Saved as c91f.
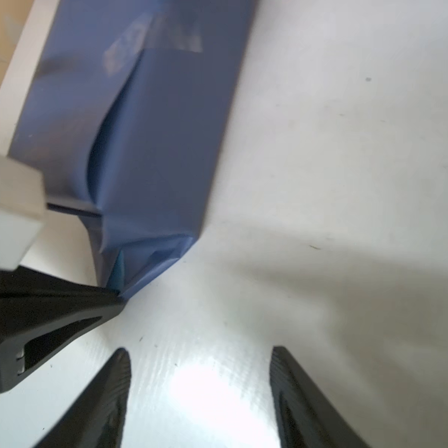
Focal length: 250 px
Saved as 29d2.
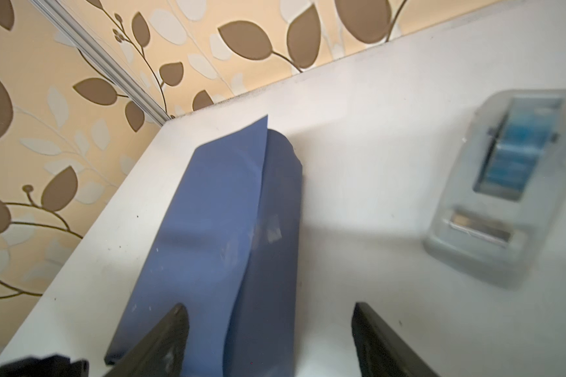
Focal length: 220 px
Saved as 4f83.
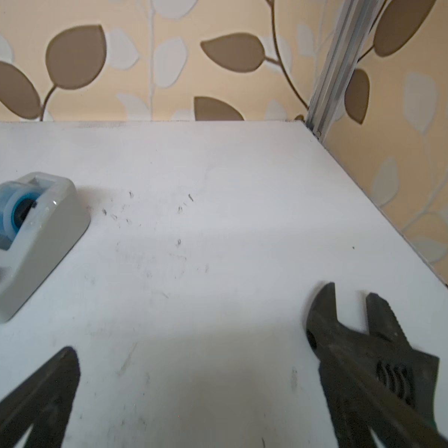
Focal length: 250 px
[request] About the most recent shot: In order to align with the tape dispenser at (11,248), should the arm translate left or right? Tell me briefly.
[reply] I'd say left.
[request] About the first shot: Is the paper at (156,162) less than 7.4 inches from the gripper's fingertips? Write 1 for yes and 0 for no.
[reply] 1
